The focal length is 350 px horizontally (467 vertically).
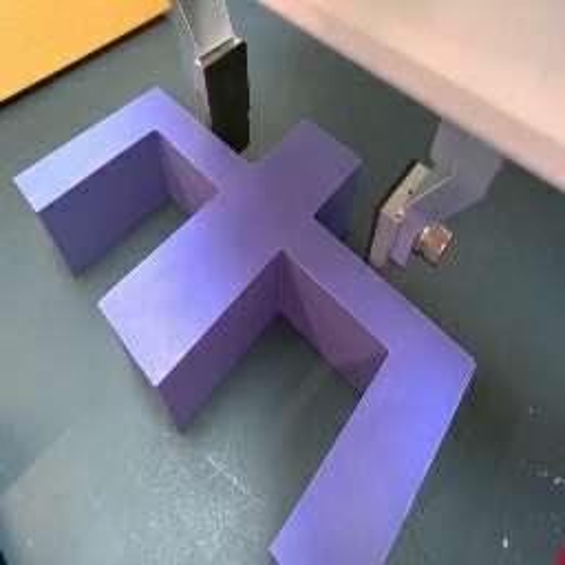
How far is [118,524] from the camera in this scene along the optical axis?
0.347 feet

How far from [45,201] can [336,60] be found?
186 mm

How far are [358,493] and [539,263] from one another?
0.131 metres

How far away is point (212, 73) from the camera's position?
0.142 meters

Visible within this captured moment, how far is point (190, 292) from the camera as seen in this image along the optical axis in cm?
10.9

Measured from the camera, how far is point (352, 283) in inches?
4.37

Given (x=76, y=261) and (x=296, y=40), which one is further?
(x=296, y=40)

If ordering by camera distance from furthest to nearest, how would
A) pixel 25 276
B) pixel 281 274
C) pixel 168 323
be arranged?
pixel 25 276
pixel 281 274
pixel 168 323

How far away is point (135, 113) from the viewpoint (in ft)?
0.493

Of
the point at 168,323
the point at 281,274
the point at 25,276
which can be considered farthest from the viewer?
the point at 25,276

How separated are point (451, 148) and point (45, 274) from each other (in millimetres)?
159

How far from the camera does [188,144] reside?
0.141 meters

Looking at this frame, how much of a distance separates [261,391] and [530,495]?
93mm

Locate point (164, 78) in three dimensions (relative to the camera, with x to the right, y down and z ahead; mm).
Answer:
(-71, -97, 217)

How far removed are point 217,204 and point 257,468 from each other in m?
0.071

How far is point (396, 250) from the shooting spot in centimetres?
11.5

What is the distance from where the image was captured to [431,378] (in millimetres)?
97

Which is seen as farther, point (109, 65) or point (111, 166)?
point (109, 65)

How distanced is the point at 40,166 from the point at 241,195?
3.18 inches

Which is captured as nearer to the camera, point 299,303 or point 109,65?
point 299,303

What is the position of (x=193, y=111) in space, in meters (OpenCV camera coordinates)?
(-0.049, -0.075, 0.201)

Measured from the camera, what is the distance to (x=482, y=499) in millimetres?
111

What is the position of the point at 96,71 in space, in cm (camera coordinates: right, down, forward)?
(-11.6, -10.1, 21.9)
